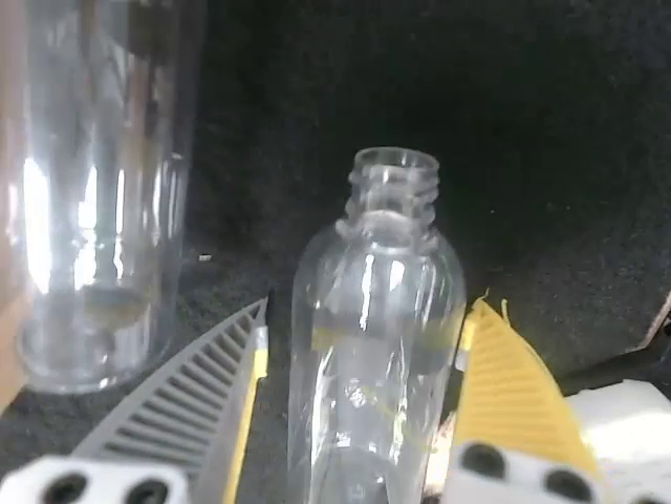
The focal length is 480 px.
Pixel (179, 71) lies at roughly one hundred eighteen millimetres from the camera.
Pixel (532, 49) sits one hundred seventeen millimetres from the camera.
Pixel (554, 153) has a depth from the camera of one hundred twenty-six millimetres.
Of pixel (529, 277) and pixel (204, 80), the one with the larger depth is pixel (529, 277).
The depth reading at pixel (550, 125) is one hundred twenty-four millimetres.
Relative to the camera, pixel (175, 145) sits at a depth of one hundred twenty-five millimetres.
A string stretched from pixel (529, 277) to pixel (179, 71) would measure one hundred twelve millimetres.
